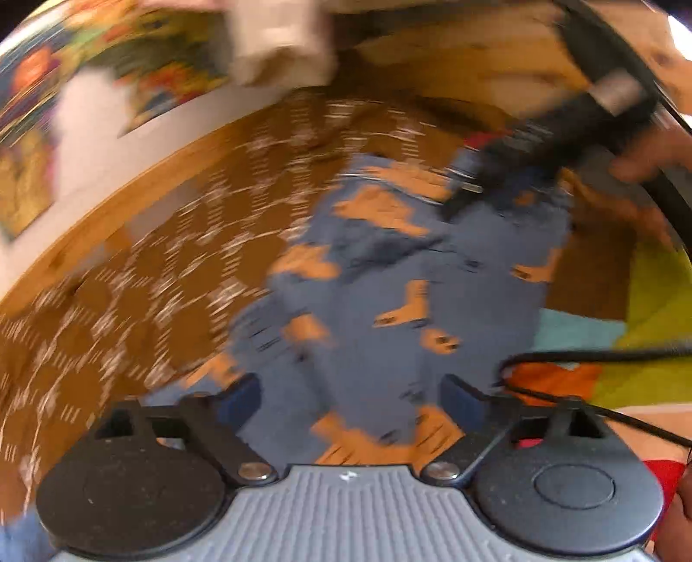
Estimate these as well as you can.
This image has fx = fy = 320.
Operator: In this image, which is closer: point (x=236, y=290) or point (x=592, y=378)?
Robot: point (x=592, y=378)
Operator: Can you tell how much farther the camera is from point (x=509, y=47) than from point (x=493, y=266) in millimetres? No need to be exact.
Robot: 92 millimetres
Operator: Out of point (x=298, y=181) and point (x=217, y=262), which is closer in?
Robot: point (x=217, y=262)
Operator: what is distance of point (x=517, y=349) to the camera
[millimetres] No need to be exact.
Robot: 181 millimetres
